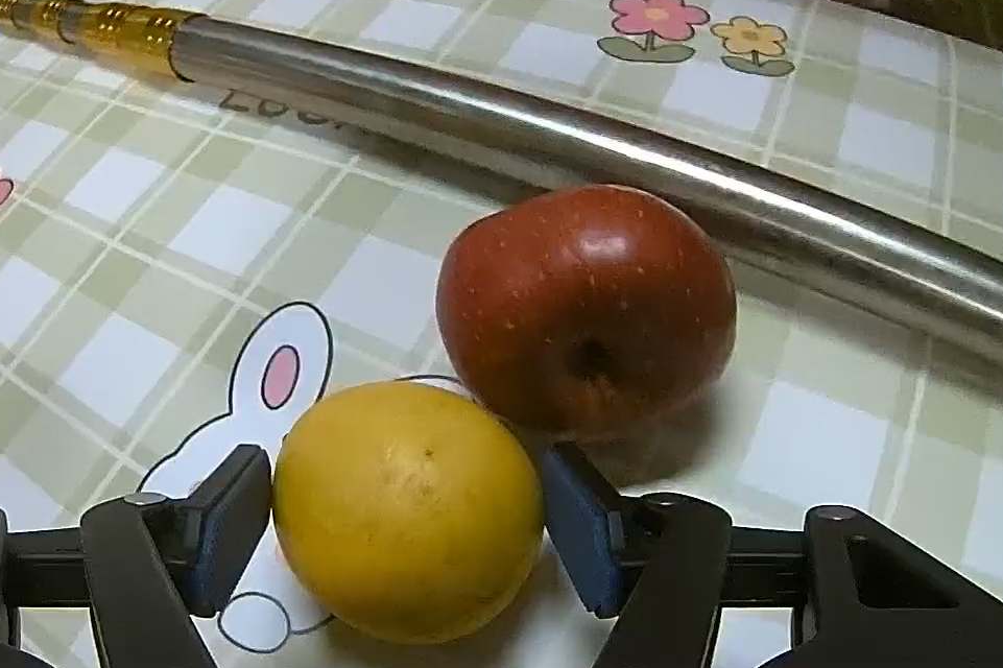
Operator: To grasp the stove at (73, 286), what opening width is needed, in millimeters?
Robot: I'd need a view that shows the stove, and this one doesn't.
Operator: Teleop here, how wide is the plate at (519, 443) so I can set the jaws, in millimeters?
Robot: I'd need a view that shows the plate, and this one doesn't.
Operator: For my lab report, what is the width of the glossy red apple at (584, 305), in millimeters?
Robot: 67 mm
